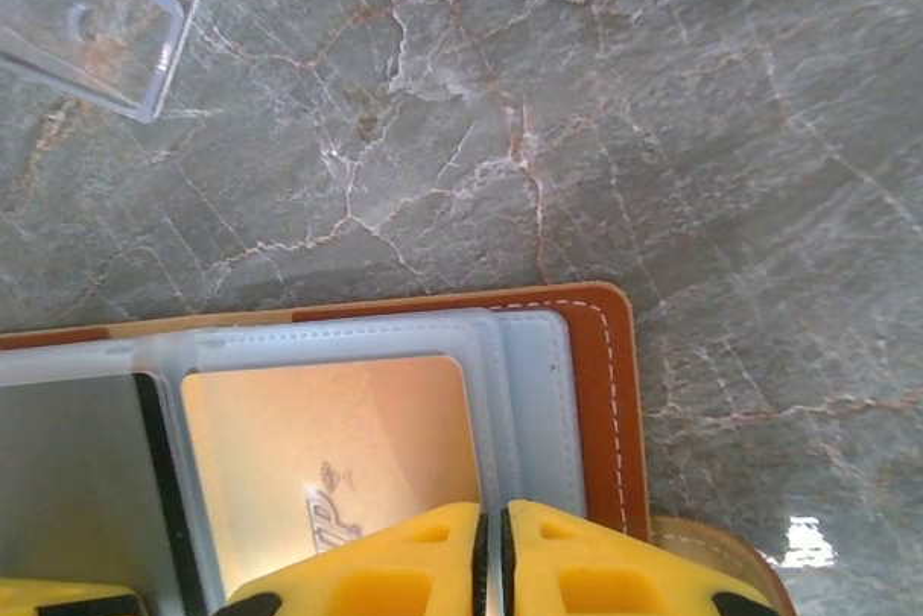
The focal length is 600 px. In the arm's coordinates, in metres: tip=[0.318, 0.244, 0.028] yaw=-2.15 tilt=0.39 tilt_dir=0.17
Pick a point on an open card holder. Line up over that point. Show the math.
Open card holder: pixel (608, 402)
Spot straight below the gripper: (516, 487)
Gap right in the picture: about 0.016 m
Gap up in the picture: about 0.019 m
Picture right, in the arm's axes = (cos(yaw), sin(yaw)) = (cos(-2.15), sin(-2.15)) = (-0.547, -0.837)
Picture up, in the arm's axes = (-sin(yaw), cos(yaw)) = (0.837, -0.547)
Move = gap right * picture right + gap up * picture up = 0.016 * (-0.547, -0.837) + 0.019 * (0.837, -0.547) = (0.007, -0.024) m
New position = tip + move = (0.318, 0.244) + (0.007, -0.024) = (0.325, 0.220) m
Length of the move = sqrt(0.007^2 + (-0.024)^2) = 0.025 m
Already lined up (within 0.02 m)? 0.025 >= 0.02, so no
